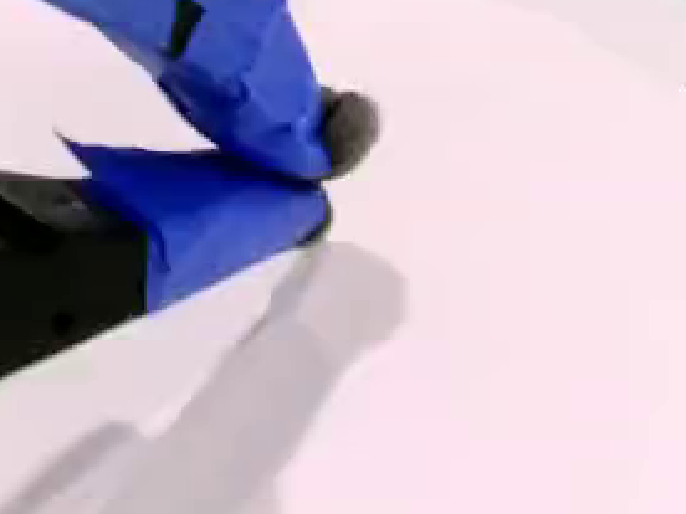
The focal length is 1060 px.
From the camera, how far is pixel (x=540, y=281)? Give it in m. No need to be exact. 0.15 m
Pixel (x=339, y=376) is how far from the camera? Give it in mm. 151 mm
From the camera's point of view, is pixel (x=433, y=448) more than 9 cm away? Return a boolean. true
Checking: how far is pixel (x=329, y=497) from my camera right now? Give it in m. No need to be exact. 0.14 m
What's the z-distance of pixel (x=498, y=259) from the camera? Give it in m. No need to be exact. 0.15 m
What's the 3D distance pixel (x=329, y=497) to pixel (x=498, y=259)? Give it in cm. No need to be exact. 4 cm
